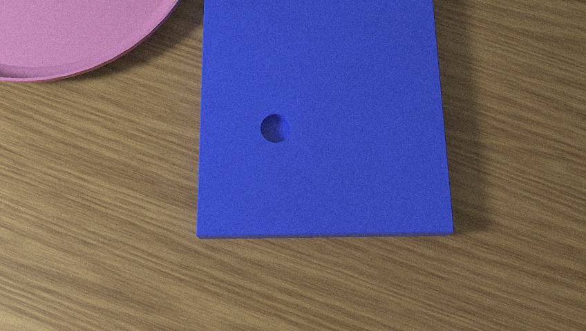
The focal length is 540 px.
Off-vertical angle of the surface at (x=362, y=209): 90 degrees
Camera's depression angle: 75 degrees
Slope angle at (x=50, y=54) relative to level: 0 degrees
